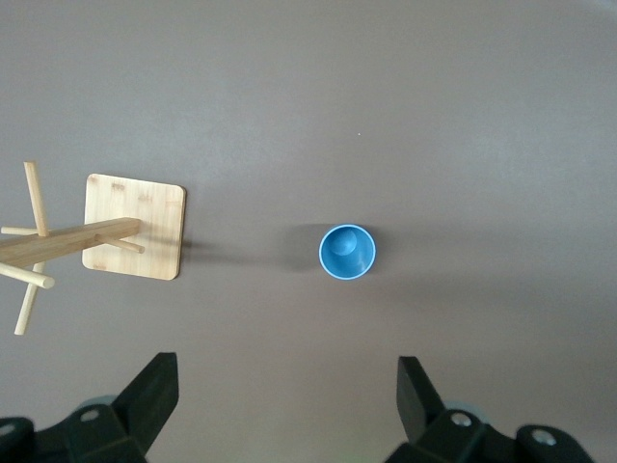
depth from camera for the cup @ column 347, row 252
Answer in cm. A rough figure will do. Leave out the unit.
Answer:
62
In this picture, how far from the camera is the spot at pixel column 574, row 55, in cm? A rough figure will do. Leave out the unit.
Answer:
59
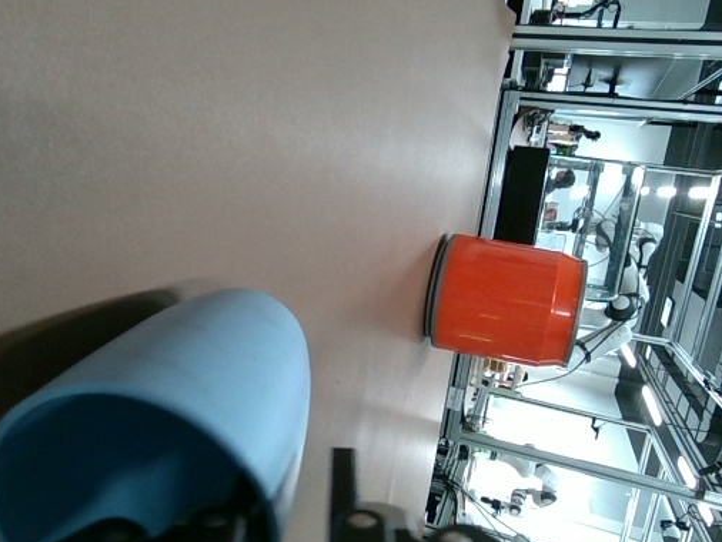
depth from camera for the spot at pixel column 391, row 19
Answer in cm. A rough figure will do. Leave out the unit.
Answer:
43
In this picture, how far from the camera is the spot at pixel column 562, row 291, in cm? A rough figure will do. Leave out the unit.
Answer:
75
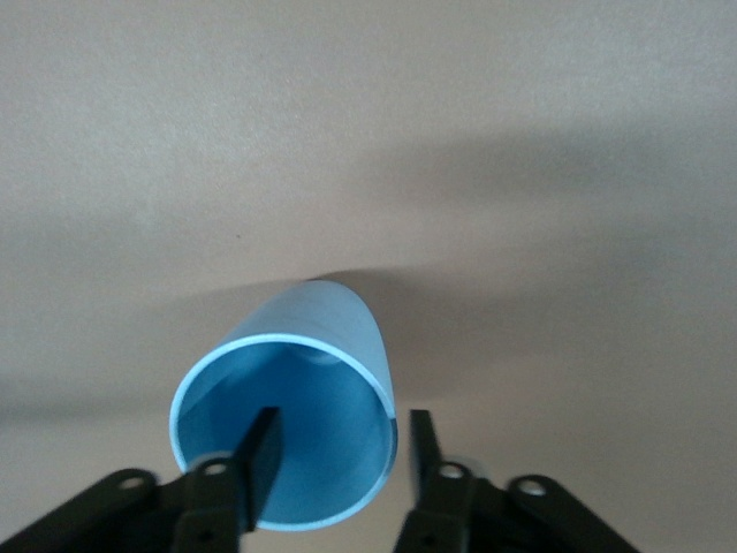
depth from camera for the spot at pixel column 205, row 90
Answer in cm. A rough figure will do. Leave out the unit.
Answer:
22
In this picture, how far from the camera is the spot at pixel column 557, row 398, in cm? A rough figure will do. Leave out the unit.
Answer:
26
